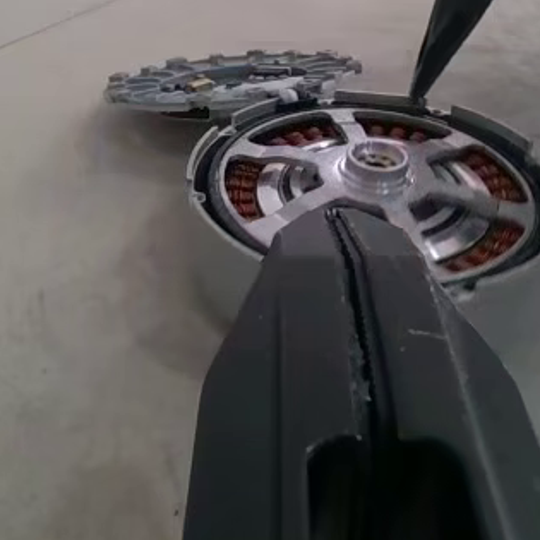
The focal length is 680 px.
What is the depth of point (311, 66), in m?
0.231
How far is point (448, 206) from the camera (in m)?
0.164
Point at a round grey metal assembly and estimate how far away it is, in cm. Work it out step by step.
Pixel: (218, 86)
Edge pixels: (107, 97), (351, 74)
Span in pixels = √((351 − 107)² + (97 − 74)²) = 245 px
True span ≈ 8.5 cm
Depth = focal length × true span / span in pixels = 680 × 8.5 / 245 = 23.6 cm
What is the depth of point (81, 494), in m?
0.124
